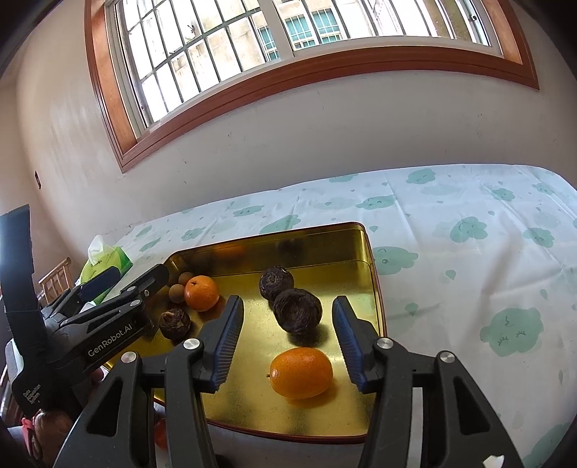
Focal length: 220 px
camera to pixel column 346, row 205 longer than camera to pixel column 368, row 252? Return a boolean.
True

Depth to pixel column 384, row 190, please. [cm]
34.4 centimeters.

depth of pixel column 369, row 409
[cm]
10.8 centimeters.

Which sits closer to the camera, pixel column 159, row 145 or pixel column 345, row 148, in this frame?
Pixel column 345, row 148.

the depth at pixel column 212, row 301 in cm?
22.6 centimeters.

Tell me the distance between pixel column 384, row 190 and pixel column 345, row 148. [cm]
22.6 centimeters.

Please estimate how far pixel column 369, row 409 lies from pixel column 159, row 145. [cm]
84.7 centimeters.

